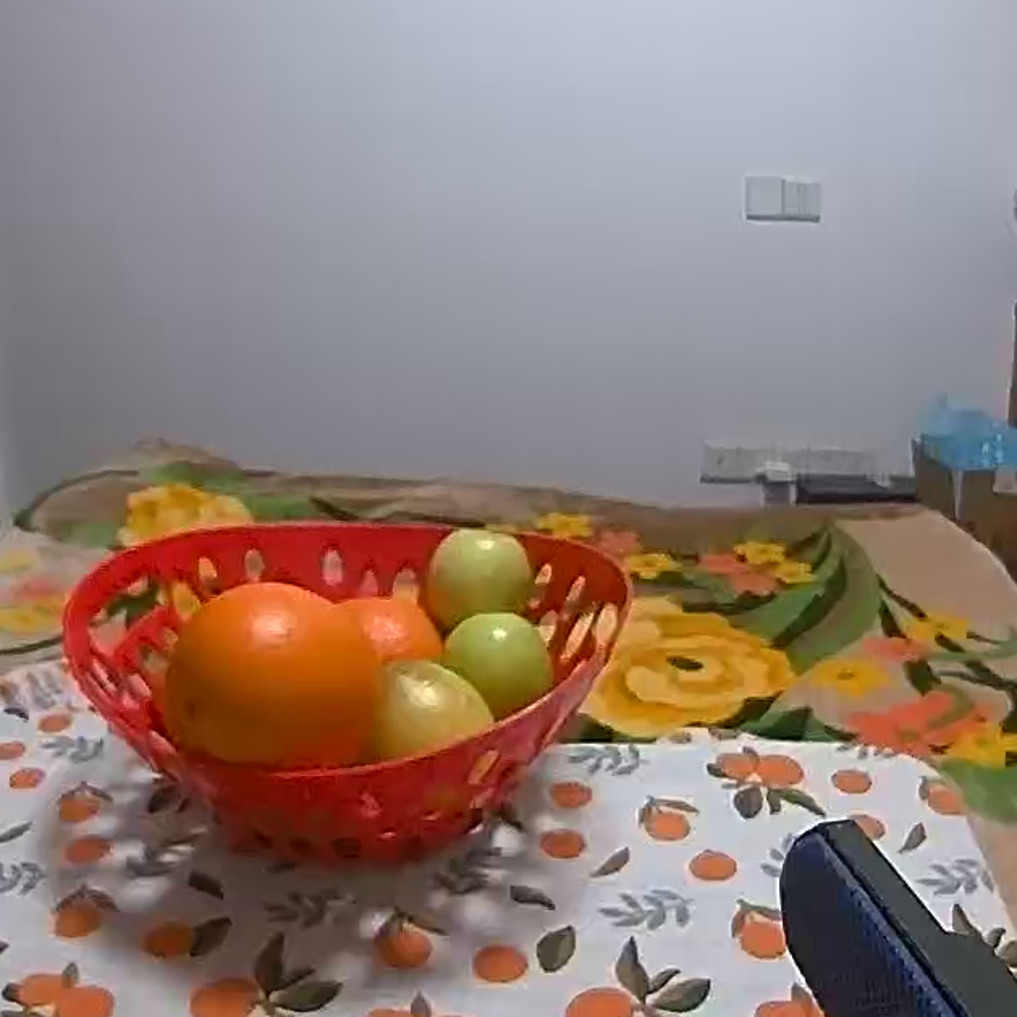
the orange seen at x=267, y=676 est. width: 2.9 inches.
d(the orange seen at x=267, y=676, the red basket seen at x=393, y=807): 2.8 inches.
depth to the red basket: 13.9 inches.
